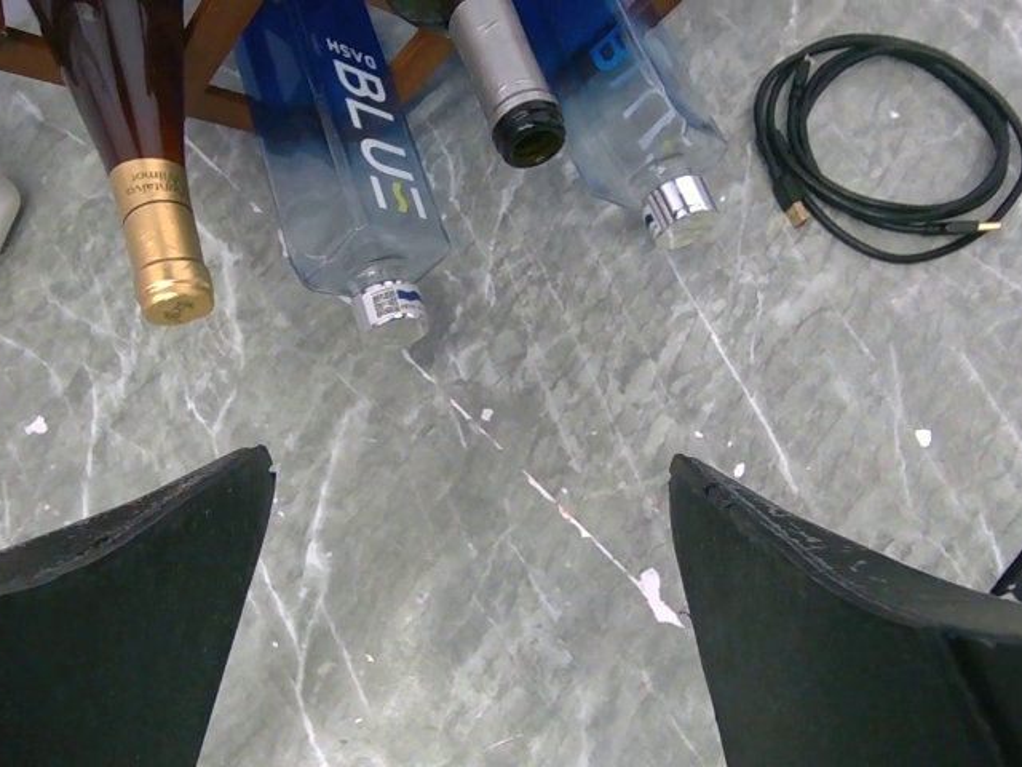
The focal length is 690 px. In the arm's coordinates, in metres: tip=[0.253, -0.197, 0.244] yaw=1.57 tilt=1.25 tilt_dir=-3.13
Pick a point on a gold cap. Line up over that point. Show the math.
Gold cap: pixel (147, 178)
Spot straight below the gripper: (491, 576)
Offset right in the picture ≈ -0.137 m
Offset up in the picture ≈ 0.138 m
Picture right, in the arm's axes = (cos(yaw), sin(yaw)) = (cos(1.57), sin(1.57)) = (0.001, 1.000)
Picture up, in the arm's axes = (-sin(yaw), cos(yaw)) = (-1.000, 0.001)
Move = offset right * picture right + offset up * picture up = -0.137 * (0.001, 1.000) + 0.138 * (-1.000, 0.001) = (-0.138, -0.137) m
Target = tip + move = (0.253, -0.197) + (-0.138, -0.137) = (0.115, -0.334) m
Length of the move = sqrt((-0.138)^2 + (-0.137)^2) = 0.194 m
Already lined up (within 0.02 m)? 0.194 >= 0.02, so no
